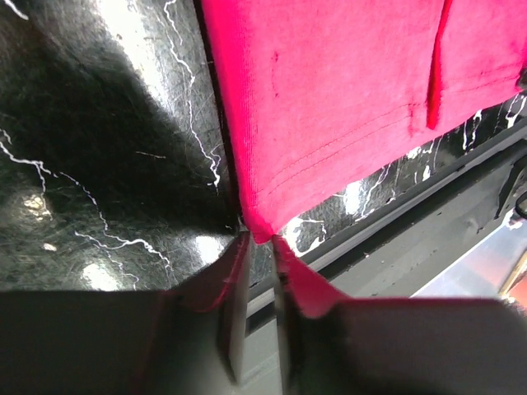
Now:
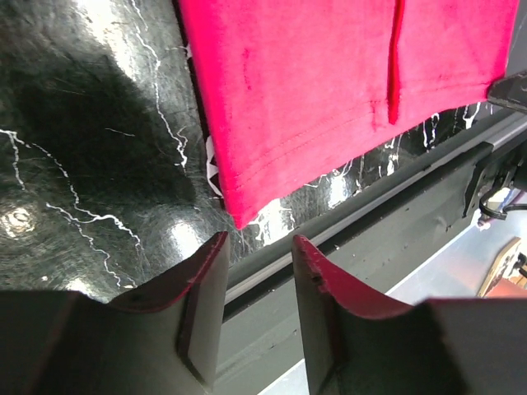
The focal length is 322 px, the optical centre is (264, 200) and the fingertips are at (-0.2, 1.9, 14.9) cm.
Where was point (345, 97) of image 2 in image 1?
[381, 101]
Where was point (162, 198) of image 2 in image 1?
[193, 219]
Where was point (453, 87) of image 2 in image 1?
[492, 83]
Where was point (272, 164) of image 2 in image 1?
[298, 177]
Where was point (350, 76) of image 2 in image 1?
[388, 78]
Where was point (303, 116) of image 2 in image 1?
[334, 123]
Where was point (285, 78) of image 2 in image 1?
[317, 82]
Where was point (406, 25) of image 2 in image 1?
[452, 16]
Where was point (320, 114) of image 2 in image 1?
[353, 121]
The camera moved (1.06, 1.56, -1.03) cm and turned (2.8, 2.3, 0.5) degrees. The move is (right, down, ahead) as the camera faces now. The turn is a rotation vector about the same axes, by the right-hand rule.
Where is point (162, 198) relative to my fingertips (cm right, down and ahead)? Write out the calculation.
In image 1: (193, 219)
Lens distortion: small
With the camera's turn undone = (193, 219) rotated by (-2.8, -2.3, -0.5) degrees = (179, 236)
Shift in y = 236 − 198 = 38 px
Pixels from centre = 236 − 200 = 36 px
Depth = (focal length × move down − pixels from centre × move ahead) / shift = (322 × 1.56 − 36 × (-1.03)) / 38 = (502.32 − (-37.08)) / 38 = 539.4 / 38 = 14.2 cm
Right of the camera = (x − centre x) × depth / focal length = (162 − 264) × 14.2 / 322 = -4.5 cm
Down from the camera = (y − centre y) × depth / focal length = (198 − 200) × 14.2 / 322 = -0.1 cm
Offset = (right, down, depth) − fingertips = (-4.5, -0.1, 14.2) − (-0.2, 1.9, 14.9) = (-4.3, -2.0, -0.7) cm
Is that point where the fingertips would close? no
